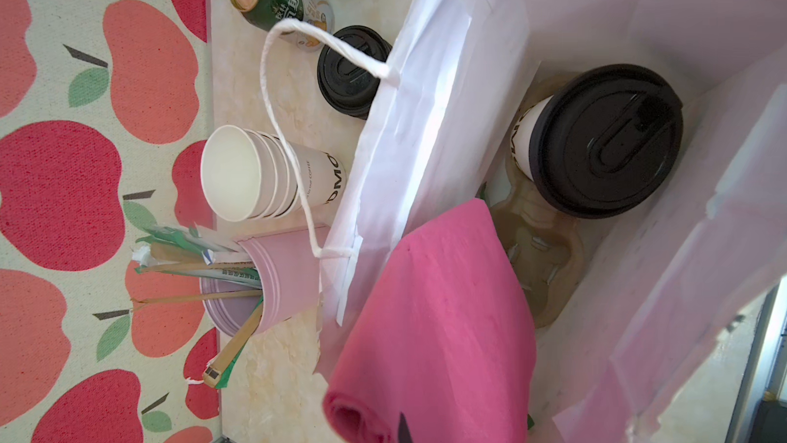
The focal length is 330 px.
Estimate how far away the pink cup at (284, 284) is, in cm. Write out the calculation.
Real size ≈ 9.1 cm
Edge pixels: (274, 234), (291, 316)
Size in pixels = √((291 − 274)² + (316 − 234)²) = 84 px
Distance from the camera = focal length × real size / size in pixels = 330 × 9.1 / 84 = 35.8 cm
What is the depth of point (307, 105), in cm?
46.5
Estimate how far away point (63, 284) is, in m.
0.445
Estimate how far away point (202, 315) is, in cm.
62.8
